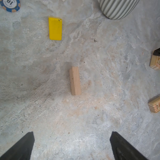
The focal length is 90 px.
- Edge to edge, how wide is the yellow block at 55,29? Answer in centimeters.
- ~3.0cm.
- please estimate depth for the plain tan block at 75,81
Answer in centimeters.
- ~19.4cm.
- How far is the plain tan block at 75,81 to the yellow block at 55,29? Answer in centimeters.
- ~12.3cm.
